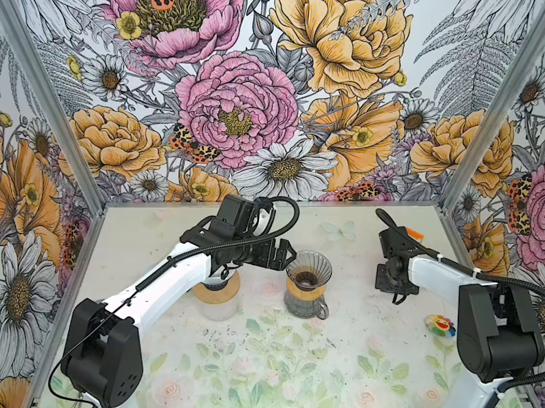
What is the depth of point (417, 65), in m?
0.927
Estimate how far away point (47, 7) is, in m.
0.821
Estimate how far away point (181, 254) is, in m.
0.579
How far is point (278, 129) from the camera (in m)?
1.060
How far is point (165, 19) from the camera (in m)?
0.845
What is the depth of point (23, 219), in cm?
88.6
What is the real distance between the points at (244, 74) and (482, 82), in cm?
62.3
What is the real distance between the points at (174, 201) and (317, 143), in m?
0.521
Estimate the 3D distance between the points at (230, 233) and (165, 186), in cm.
63.8
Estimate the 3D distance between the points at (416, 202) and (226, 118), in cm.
72.8
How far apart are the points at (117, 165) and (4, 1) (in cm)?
48.0
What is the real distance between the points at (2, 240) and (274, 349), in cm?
67.5
